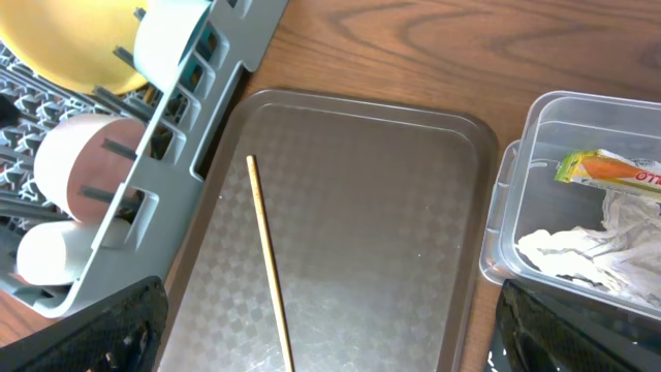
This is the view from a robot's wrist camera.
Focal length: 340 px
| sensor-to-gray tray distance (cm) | 34 |
